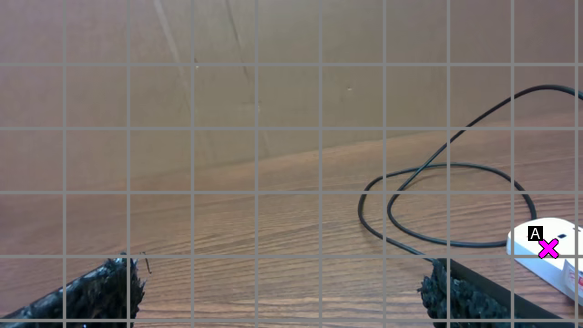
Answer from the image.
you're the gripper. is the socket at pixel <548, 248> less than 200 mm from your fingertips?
no
